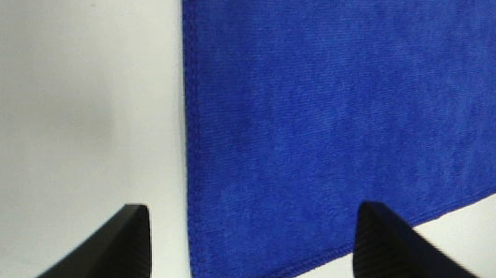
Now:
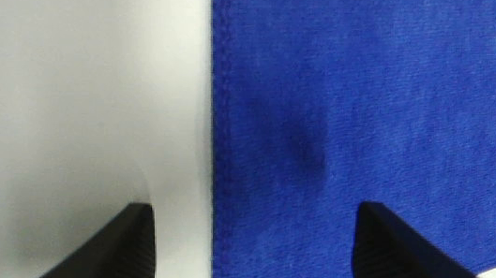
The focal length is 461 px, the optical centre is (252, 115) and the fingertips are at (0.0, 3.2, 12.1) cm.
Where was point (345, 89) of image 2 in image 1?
[284, 80]
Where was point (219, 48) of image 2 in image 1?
[189, 47]
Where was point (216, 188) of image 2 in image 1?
[188, 154]
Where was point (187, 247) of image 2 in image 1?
[168, 198]
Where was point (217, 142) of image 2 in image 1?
[189, 118]
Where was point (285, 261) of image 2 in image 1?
[243, 213]
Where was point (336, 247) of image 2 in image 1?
[282, 203]
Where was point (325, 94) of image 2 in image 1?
[269, 83]
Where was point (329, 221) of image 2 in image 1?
[276, 182]
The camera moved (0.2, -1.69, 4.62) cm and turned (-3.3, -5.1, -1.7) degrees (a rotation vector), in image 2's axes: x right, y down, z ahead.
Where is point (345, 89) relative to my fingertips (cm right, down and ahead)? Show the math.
Match in image 1: (284, 80)
Lens distortion: small
With the camera's turn undone = (284, 80) rotated by (3.3, 5.1, 1.7) degrees = (327, 54)
Disparity in y = 54 − 89 = -35 px
Pixels from centre = 54 − 115 = -61 px
Depth = (focal length × move down − pixels from centre × move ahead) ÷ disparity = (461 × (-1.69) − (-61) × 4.62) ÷ (-35) = (-779.09 − (-281.82)) ÷ (-35) = -497.27 ÷ (-35) = 14.2 cm
Right of the camera = (x − centre x) × depth ÷ focal length = (345 − 252) × 14.2 ÷ 461 = 2.9 cm
Down from the camera = (y − centre y) × depth ÷ focal length = (89 − 115) × 14.2 ÷ 461 = -0.8 cm
Offset = (right, down, depth) − fingertips = (2.9, -0.8, 14.2) − (0.0, 3.2, 12.1) = (2.9, -4.0, 2.1) cm
Would the fingertips close on that exact spot? no
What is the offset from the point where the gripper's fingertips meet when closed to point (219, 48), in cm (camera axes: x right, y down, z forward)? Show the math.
Match in image 1: (189, 47)
Lens distortion: small
With the camera's turn undone = (189, 47) rotated by (3.3, 5.1, 1.7) degrees = (232, 19)
Disparity in y = 19 − 48 = -29 px
Pixels from centre = 19 − 115 = -96 px
Depth = (focal length × move down − pixels from centre × move ahead) ÷ disparity = (461 × (-1.69) − (-96) × 4.62) ÷ (-29) = (-779.09 − (-443.52)) ÷ (-29) = -335.57 ÷ (-29) = 11.6 cm
Right of the camera = (x − centre x) × depth ÷ focal length = (219 − 252) × 11.6 ÷ 461 = -0.8 cm
Down from the camera = (y − centre y) × depth ÷ focal length = (48 − 115) × 11.6 ÷ 461 = -1.7 cm
Offset = (right, down, depth) − fingertips = (-0.8, -1.7, 11.6) − (0.0, 3.2, 12.1) = (-0.8, -4.9, -0.5) cm
Would the fingertips close on that exact spot? no
